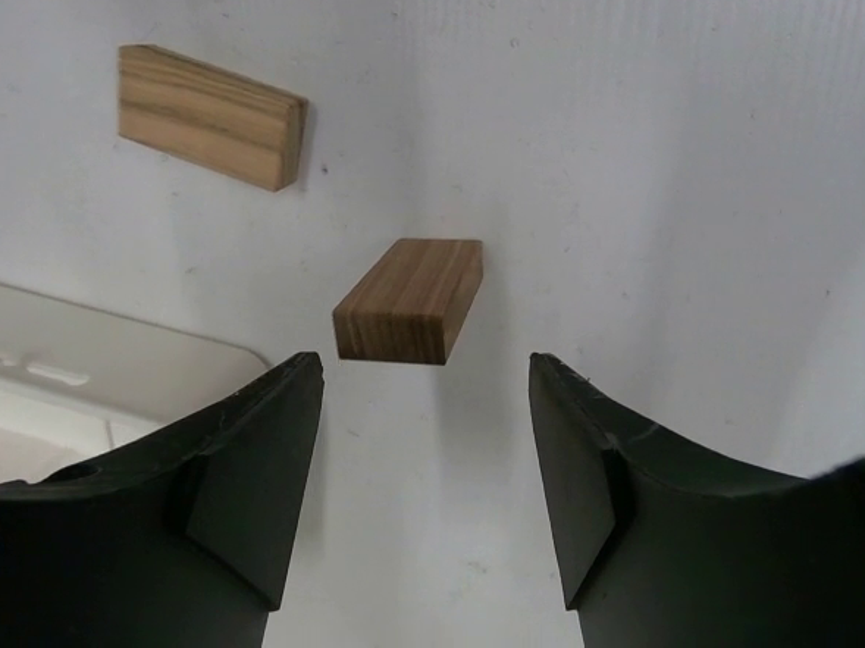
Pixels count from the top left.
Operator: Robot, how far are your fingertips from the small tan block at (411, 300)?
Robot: 1.7 cm.
